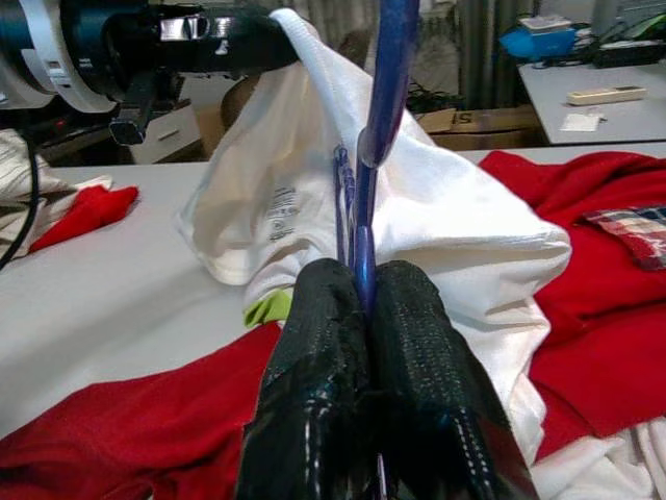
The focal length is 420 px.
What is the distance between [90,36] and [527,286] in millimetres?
241

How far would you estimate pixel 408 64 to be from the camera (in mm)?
64

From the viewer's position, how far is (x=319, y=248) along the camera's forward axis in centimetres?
27.2

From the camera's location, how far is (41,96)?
0.743 ft

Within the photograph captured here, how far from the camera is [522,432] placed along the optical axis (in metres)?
0.176

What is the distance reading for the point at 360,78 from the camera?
215mm

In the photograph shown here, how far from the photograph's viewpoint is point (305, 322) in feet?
0.225

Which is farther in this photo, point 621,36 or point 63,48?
point 621,36

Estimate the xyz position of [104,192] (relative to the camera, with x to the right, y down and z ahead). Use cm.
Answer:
(-42.3, -10.3, 77.5)

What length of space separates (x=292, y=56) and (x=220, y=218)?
15.6cm

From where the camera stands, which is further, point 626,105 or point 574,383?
point 626,105

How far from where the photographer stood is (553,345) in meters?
0.234

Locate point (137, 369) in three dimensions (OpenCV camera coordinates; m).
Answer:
(-0.166, 0.103, 0.356)

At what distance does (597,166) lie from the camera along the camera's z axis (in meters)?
0.373

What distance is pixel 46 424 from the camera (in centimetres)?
27.7

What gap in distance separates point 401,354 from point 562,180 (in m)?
0.375

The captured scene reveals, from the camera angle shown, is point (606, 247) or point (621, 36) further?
point (621, 36)

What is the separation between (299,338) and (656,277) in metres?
0.261

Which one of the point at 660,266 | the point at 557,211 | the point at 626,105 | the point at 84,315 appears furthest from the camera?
the point at 626,105

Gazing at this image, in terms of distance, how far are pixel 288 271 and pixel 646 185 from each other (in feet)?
1.016

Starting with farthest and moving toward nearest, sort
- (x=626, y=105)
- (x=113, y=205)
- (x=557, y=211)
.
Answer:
(x=626, y=105)
(x=113, y=205)
(x=557, y=211)

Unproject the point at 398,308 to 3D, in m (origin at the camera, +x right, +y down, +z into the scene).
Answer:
(0.011, 0.010, 0.072)
